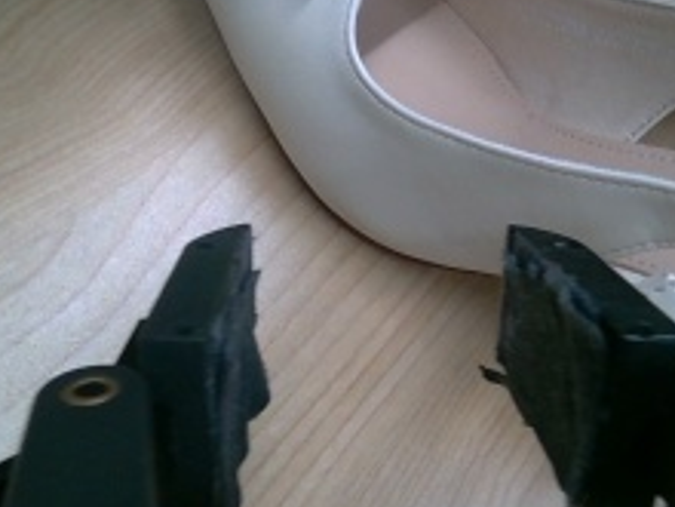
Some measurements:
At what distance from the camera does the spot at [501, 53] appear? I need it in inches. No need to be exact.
8 inches.
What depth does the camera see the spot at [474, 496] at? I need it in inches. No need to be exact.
6 inches.
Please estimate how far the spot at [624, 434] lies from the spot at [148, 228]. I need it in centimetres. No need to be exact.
11 centimetres.
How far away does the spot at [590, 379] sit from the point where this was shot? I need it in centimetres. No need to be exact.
8 centimetres.
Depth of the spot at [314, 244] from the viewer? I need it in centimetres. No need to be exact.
17 centimetres.
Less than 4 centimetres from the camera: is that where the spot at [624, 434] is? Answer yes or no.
No.
